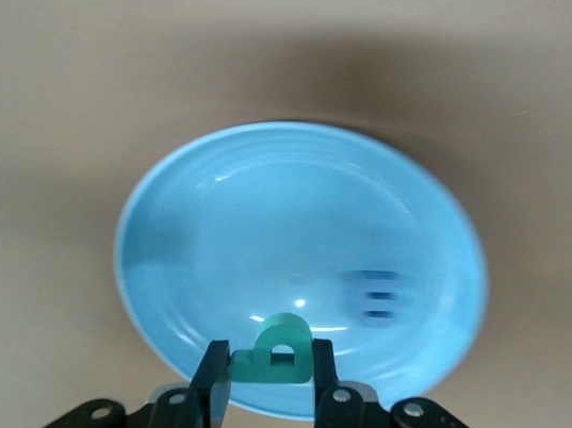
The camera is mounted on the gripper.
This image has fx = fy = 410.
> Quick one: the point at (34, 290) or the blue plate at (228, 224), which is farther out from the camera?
the point at (34, 290)
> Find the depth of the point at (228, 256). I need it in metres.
0.238 m
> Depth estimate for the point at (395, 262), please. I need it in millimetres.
224 mm
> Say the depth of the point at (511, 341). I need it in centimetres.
24.5 cm
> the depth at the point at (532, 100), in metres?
0.182 m
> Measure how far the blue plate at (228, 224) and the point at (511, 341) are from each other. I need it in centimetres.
18.3 cm
